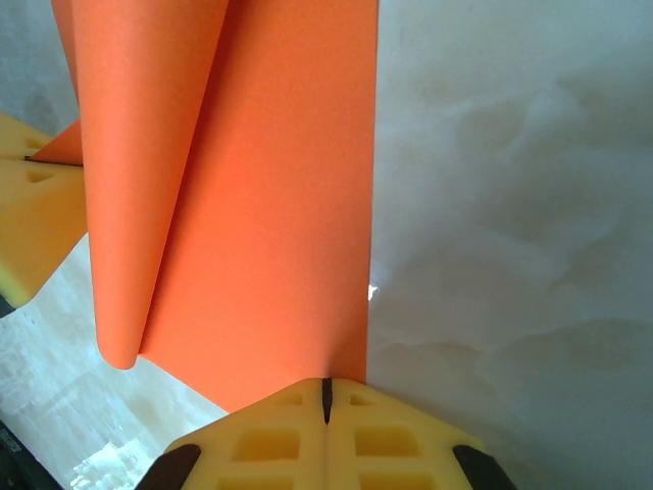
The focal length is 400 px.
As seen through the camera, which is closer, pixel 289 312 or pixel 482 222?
pixel 482 222

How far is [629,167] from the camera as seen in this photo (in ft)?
0.16

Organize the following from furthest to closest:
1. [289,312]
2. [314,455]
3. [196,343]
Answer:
[196,343] → [289,312] → [314,455]

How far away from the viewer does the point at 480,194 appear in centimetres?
6.0

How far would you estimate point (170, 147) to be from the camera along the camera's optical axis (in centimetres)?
7.7

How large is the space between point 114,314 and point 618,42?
0.12 meters

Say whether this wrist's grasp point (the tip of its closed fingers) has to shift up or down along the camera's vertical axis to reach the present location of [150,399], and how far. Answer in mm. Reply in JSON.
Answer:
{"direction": "down", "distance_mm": 25}

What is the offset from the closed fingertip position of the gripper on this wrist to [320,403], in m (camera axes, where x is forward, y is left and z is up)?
(-0.016, 0.002, 0.005)

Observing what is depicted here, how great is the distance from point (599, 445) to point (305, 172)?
0.219 ft

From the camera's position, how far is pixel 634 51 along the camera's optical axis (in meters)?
0.04

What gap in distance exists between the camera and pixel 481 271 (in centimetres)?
6.4

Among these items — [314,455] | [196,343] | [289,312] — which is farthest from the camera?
[196,343]

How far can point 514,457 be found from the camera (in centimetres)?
7.1

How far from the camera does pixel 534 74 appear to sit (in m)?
0.05

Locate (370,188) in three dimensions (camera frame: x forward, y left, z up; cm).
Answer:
(7.1, -0.8, 1.1)

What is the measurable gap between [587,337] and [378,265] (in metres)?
0.04

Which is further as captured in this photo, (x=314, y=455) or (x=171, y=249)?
(x=171, y=249)

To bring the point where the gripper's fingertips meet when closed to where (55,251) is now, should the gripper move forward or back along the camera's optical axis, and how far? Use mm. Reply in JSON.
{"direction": "forward", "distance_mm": 18}

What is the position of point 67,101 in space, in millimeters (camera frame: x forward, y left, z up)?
(123, 80, 46)

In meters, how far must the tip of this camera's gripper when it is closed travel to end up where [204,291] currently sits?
0.04

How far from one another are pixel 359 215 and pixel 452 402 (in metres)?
0.04

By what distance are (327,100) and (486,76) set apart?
2.6cm

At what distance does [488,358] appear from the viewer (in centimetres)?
6.8

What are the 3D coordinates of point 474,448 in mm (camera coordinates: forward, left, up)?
(62, -23, -31)

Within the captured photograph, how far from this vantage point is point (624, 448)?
60 mm

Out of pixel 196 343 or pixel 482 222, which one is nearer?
pixel 482 222

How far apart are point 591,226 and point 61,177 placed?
0.395 ft
